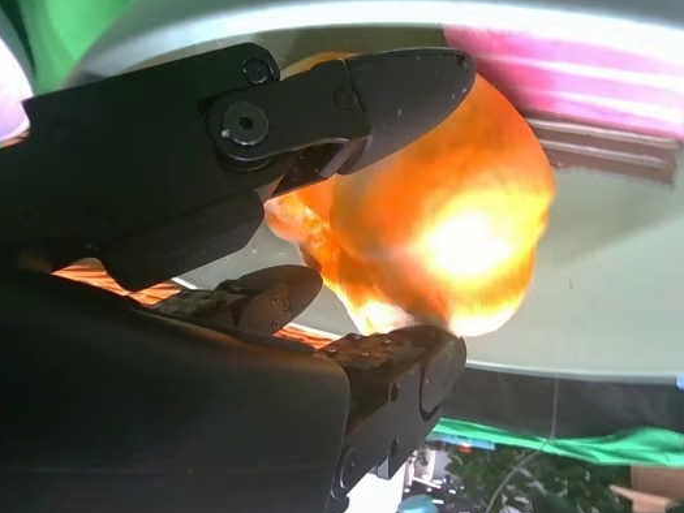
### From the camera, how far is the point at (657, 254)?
7.1 inches

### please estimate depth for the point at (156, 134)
2.8 inches

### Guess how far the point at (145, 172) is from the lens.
2.8 inches

